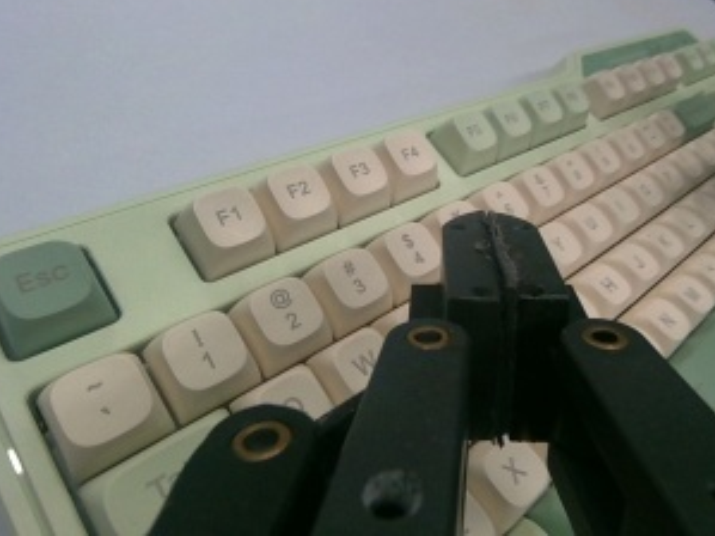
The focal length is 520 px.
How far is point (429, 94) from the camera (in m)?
0.242
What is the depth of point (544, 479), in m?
0.115
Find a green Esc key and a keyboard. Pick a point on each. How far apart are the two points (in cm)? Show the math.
Green Esc key: at (49, 302), depth ~ 9.6 cm
Keyboard: at (192, 305), depth ~ 11.5 cm
Difference in the image plane ~ 1.9 cm
Depth difference = 11.5 - 9.6 = 1.9 cm
Straight-line distance = sqrt(difference in the image plane**2 + depth difference**2) = sqrt(1.9**2 + 1.9**2) = 2.7 cm
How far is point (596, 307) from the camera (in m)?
0.152
